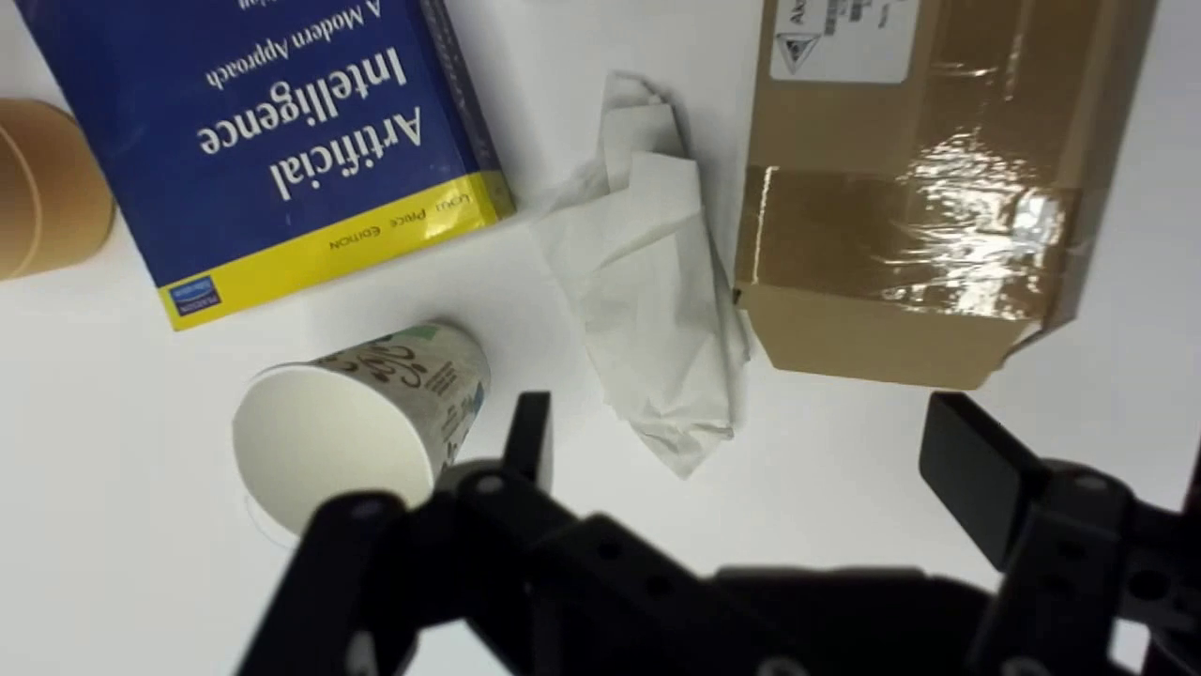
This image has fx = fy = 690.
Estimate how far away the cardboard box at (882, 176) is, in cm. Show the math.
Physical size ≈ 14.7 cm
Edges: (749, 163), (1105, 200)
Size in the image = √((1105 - 749)² + (200 - 163)²) = 358 px
Distance = focal length · physical size / size in the image = 690 · 14.7 / 358 = 28.3 cm
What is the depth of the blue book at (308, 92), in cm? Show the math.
Physical size ≈ 18.3 cm
Edges: (101, 166), (455, 40)
Size in the image = √((455 - 101)² + (166 - 40)²) = 376 px
Distance = focal length · physical size / size in the image = 690 · 18.3 / 376 = 33.6 cm
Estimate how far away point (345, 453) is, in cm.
28.6
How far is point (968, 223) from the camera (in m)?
0.270
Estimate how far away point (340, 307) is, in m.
0.391
